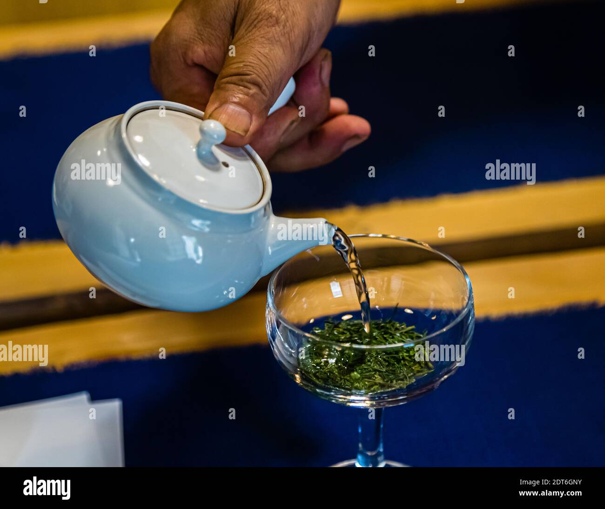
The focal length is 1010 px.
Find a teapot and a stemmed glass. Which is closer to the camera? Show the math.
Teapot: at (173, 210), depth: about 39.6 cm
Stemmed glass: at (391, 297), depth: about 52.4 cm
Comparison: 39.6 < 52.4
Answer: teapot
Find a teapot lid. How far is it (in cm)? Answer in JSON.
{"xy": [193, 157], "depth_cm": 40.7}
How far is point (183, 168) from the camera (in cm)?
40.2
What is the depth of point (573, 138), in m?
0.67
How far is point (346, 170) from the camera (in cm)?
66.8
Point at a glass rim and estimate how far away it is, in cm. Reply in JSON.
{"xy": [392, 345], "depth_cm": 42.1}
